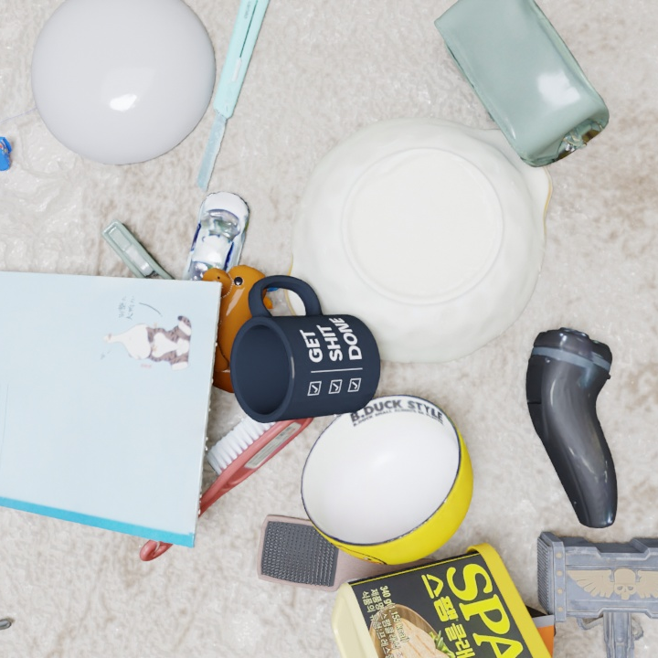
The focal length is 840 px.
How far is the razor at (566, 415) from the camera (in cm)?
58.7
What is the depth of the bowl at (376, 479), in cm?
58.2
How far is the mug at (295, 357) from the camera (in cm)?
58.2
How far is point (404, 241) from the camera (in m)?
0.576
